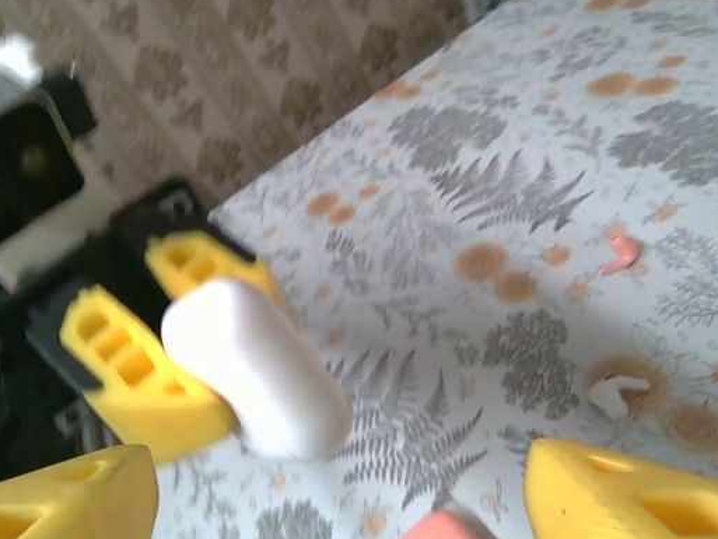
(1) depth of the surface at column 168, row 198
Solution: about 0.219 m
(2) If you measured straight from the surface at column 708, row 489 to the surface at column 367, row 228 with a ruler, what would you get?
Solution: about 0.463 m
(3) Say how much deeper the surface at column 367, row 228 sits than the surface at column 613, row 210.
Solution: about 0.111 m
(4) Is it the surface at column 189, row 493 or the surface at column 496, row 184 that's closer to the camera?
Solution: the surface at column 189, row 493
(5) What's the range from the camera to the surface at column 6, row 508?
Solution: about 0.069 m
